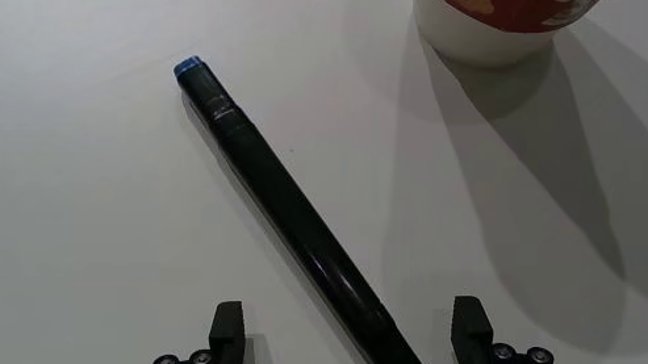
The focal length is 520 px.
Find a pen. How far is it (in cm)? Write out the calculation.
Location: (302, 227)
Opposite edges: (289, 251), (326, 225)
Size in pixels = √((326 − 289)² + (251 − 225)²) = 45 px
Actual size ≈ 1.7 cm
Depth = focal length × actual size / size in pixels = 520 × 1.7 / 45 = 19.6 cm
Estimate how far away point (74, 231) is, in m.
0.209
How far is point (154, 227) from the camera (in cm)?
21.1
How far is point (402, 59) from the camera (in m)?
0.241
